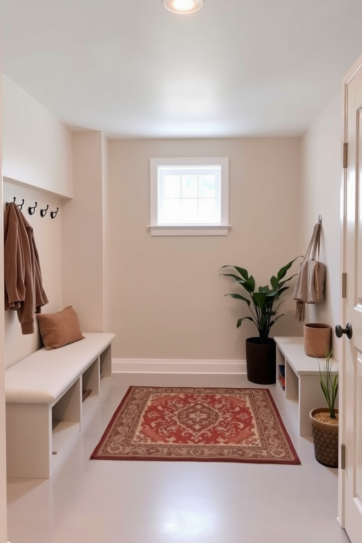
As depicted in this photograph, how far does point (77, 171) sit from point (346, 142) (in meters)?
2.82

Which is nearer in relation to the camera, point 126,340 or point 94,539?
point 94,539

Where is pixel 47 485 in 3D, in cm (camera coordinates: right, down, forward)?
(-75, 120, 231)

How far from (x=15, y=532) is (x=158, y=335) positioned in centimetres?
259

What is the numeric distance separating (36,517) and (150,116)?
298 cm

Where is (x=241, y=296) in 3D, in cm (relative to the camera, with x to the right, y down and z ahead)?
(59, 24, 407)

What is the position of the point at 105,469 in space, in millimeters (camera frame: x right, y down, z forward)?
(-452, 1188, 2484)

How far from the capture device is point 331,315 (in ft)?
10.7

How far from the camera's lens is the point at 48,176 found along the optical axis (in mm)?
3422

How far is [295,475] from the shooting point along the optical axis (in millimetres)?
2414

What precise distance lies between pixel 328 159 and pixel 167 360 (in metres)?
2.52

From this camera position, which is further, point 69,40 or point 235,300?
point 235,300

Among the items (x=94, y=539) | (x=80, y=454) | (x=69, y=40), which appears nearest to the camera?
(x=94, y=539)

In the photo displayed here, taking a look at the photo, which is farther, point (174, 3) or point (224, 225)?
point (224, 225)

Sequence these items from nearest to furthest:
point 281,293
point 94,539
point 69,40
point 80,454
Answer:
1. point 94,539
2. point 69,40
3. point 80,454
4. point 281,293

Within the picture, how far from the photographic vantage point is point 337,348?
312 cm

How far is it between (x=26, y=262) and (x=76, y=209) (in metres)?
1.29

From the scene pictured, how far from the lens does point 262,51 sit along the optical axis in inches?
93.4

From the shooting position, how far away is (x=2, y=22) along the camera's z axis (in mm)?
2055

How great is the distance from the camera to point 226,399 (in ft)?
11.8

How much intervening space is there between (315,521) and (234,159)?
3.29m

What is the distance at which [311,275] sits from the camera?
11.2 feet

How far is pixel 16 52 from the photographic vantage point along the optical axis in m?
2.37
